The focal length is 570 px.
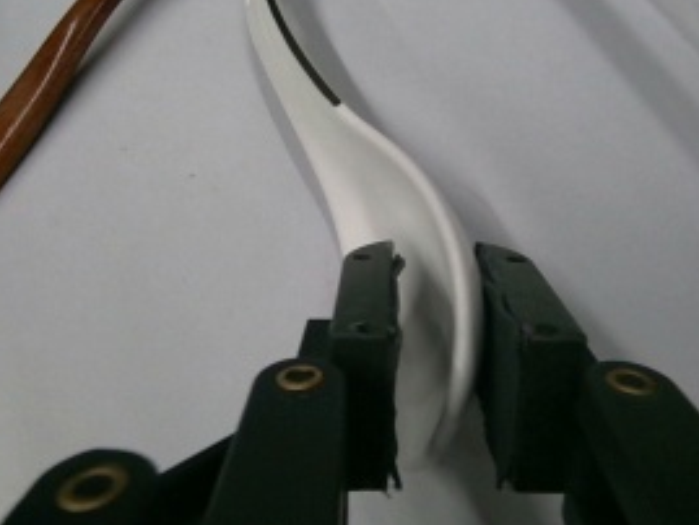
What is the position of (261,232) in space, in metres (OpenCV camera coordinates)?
(-0.020, -0.007, 0.131)

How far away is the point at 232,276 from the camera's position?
12.9 centimetres

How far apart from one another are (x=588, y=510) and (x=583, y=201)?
2.74 inches

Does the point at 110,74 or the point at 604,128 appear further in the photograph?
the point at 110,74

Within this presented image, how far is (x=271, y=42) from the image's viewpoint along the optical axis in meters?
0.144

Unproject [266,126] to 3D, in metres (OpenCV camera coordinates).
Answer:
(-0.020, -0.034, 0.140)

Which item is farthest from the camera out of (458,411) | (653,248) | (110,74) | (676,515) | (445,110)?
(110,74)

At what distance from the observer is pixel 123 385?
126 mm

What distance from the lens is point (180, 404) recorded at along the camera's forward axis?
122 millimetres

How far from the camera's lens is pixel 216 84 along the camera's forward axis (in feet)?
0.484

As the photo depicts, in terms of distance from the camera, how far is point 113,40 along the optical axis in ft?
0.530

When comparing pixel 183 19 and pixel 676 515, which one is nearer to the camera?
pixel 676 515

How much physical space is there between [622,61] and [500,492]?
0.096 m

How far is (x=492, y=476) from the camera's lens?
103 mm

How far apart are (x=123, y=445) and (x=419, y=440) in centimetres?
6.8

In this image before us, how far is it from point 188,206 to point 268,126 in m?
0.028

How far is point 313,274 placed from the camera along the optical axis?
0.123 meters
